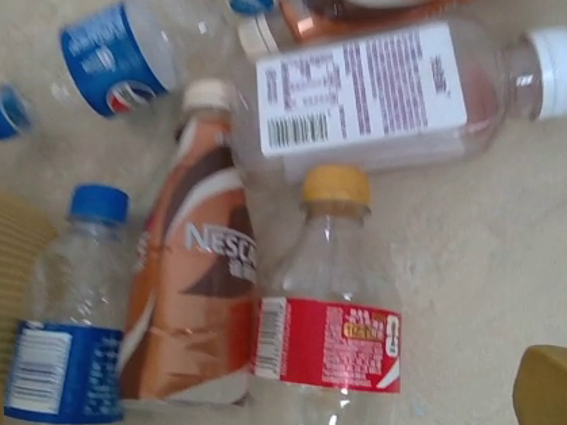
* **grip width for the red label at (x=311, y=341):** 0.030 metres
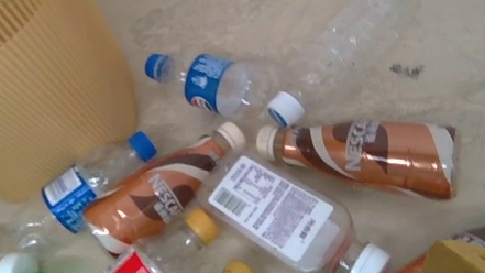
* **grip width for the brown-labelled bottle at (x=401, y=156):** 0.050 metres
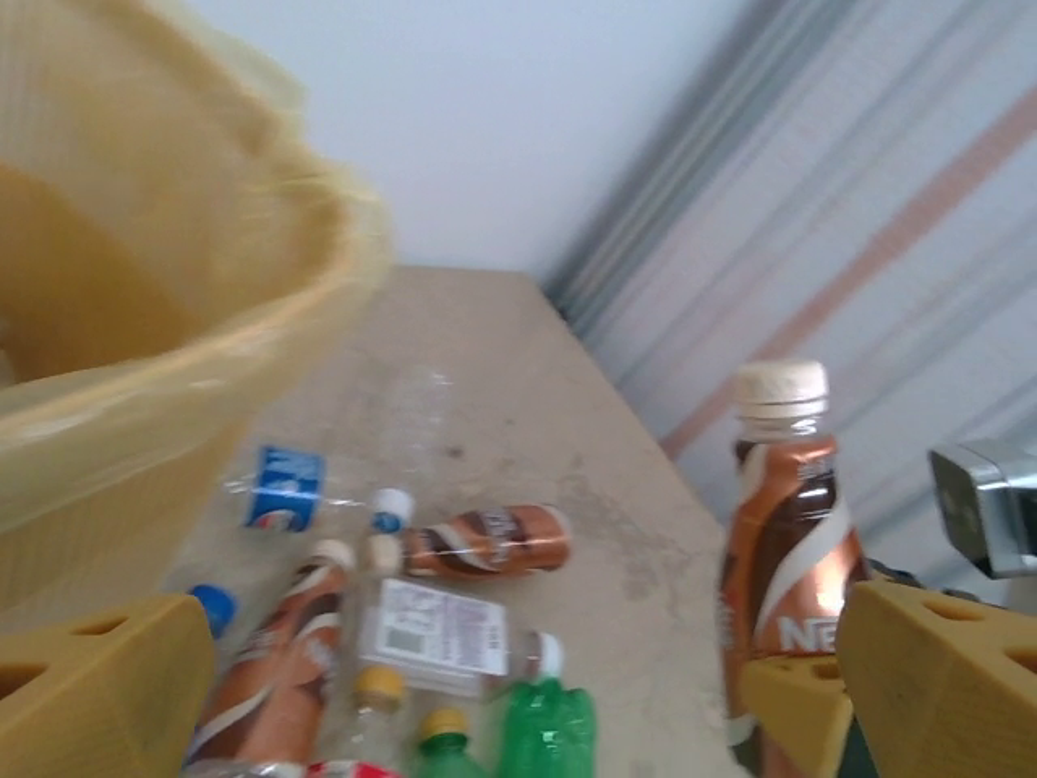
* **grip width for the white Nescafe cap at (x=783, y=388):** 0.021 metres
